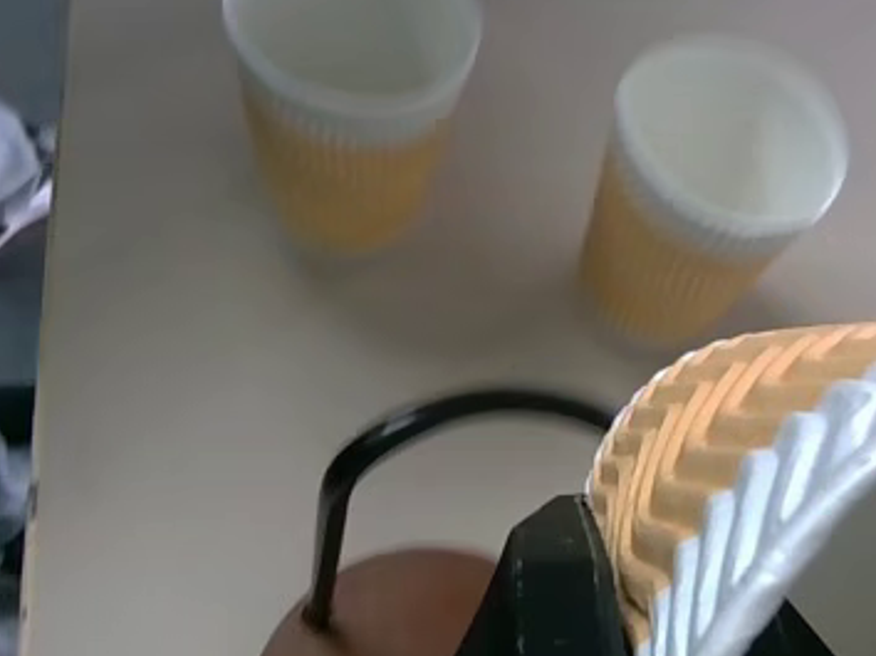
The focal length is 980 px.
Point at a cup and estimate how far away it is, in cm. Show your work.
Location: (352, 25)
Edges: (246, 109), (473, 57)
Size in pixels = √((473 - 246)² + (109 - 57)²) = 233 px
Actual size ≈ 7.0 cm
Depth = focal length · actual size / size in pixels = 980 · 7.0 / 233 = 29.4 cm
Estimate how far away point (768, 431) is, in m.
0.069
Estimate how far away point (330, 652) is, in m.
0.281
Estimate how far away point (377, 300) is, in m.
0.350
